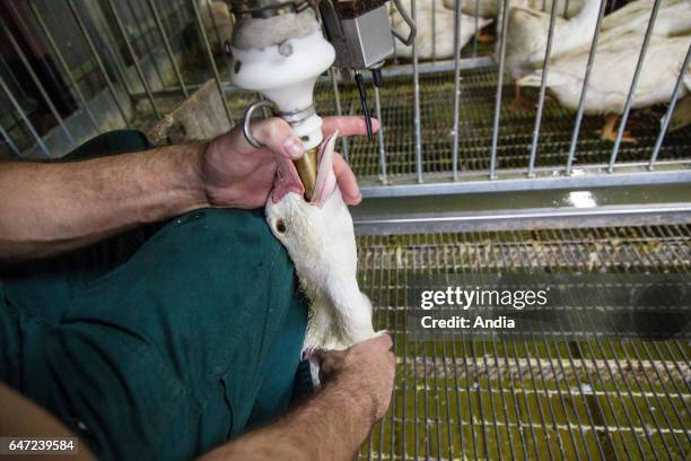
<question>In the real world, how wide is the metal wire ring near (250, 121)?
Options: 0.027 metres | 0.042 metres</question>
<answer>0.042 metres</answer>
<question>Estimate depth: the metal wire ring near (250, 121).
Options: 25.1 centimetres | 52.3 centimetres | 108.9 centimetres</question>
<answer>52.3 centimetres</answer>
